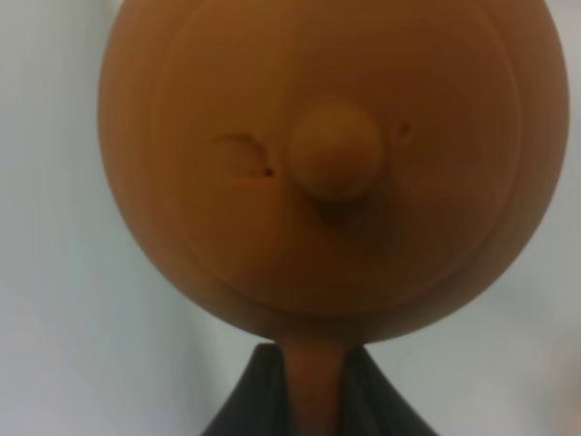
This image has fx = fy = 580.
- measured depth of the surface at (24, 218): 0.329 m.
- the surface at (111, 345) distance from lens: 0.366 m.
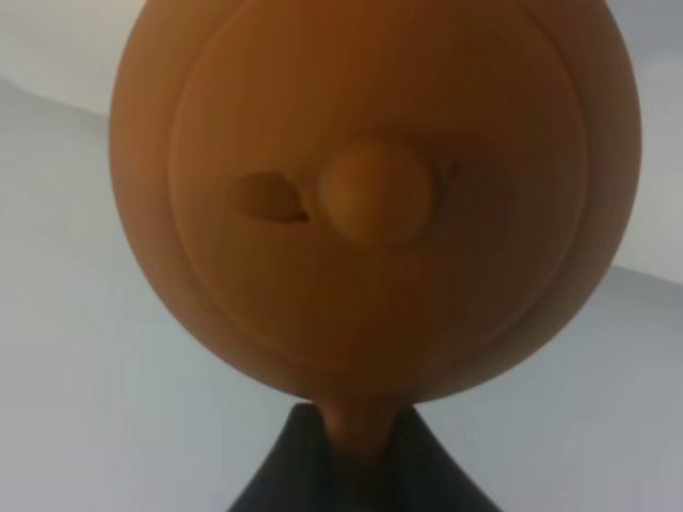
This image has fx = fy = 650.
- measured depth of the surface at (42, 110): 0.411 m.
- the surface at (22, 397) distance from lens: 0.429 m.
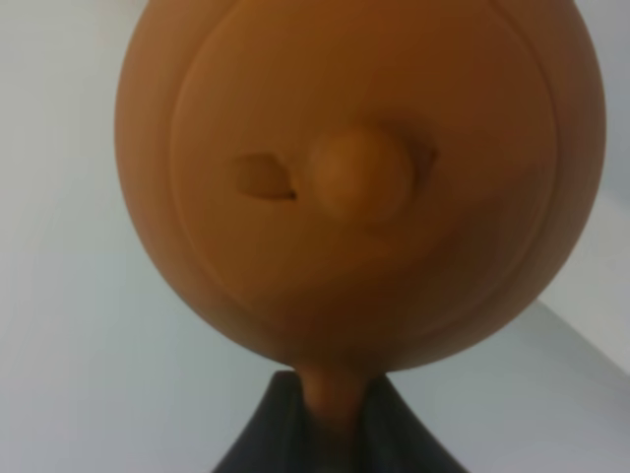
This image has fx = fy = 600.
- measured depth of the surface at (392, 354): 0.106 m.
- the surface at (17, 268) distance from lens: 0.343 m.
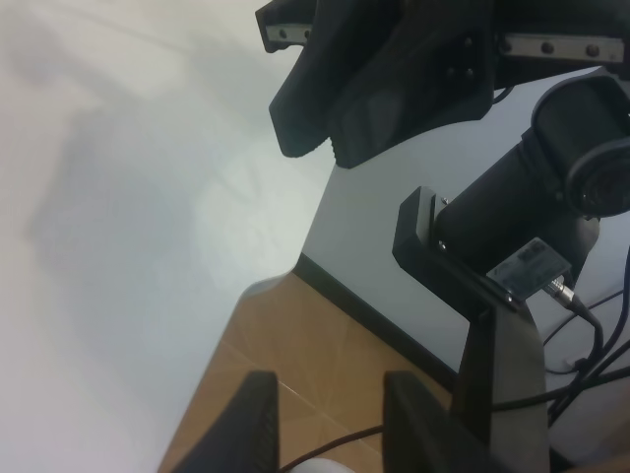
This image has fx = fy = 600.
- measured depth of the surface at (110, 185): 0.325 m.
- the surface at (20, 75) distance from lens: 0.329 m.
